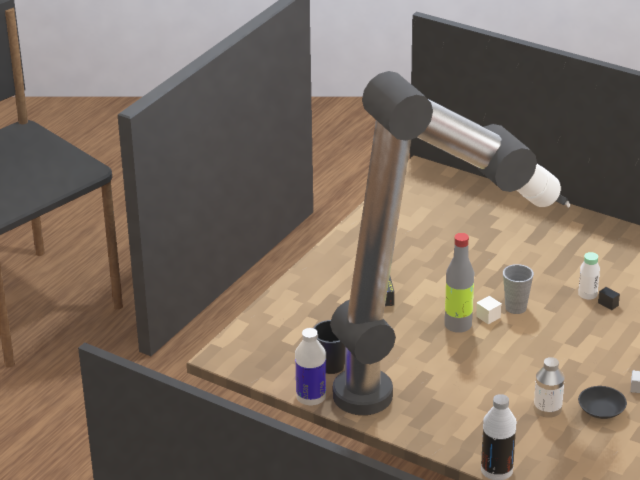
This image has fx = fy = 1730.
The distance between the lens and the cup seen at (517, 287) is 3.76m.
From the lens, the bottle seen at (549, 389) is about 3.48m away.
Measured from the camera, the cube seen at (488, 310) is 3.76m away.
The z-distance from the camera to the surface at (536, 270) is 3.94m.
